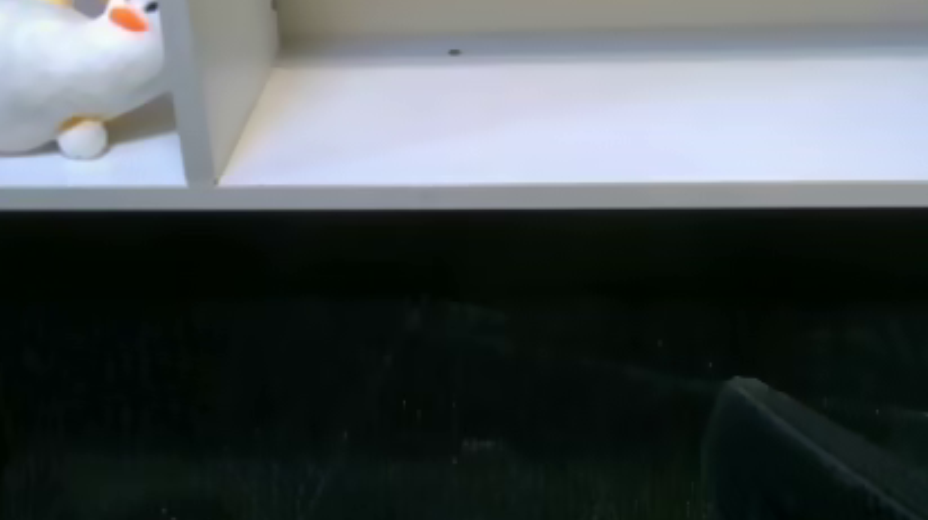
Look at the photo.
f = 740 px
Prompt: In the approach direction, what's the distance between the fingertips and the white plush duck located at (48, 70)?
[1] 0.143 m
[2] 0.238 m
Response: 2

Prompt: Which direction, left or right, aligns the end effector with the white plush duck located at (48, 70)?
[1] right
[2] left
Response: 2

